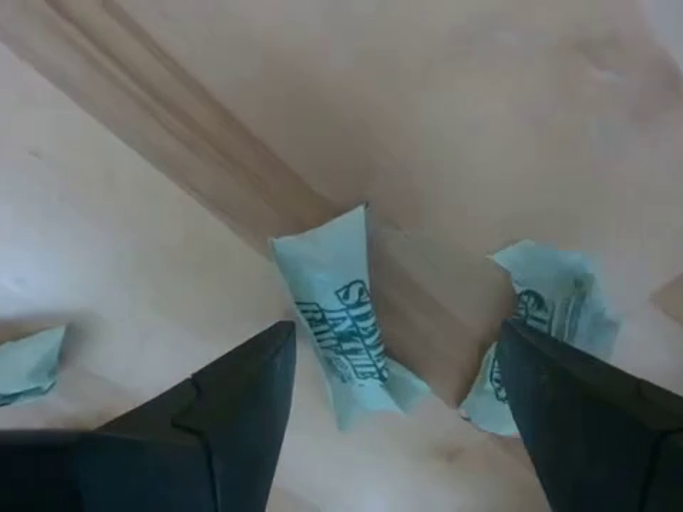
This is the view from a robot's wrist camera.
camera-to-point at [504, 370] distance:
10.2 cm
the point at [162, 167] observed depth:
9.5 cm
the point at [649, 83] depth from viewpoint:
8.7 cm
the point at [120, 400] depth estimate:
12.1 cm
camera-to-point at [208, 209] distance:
9.9 cm
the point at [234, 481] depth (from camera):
6.8 cm
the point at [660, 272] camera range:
10.4 cm
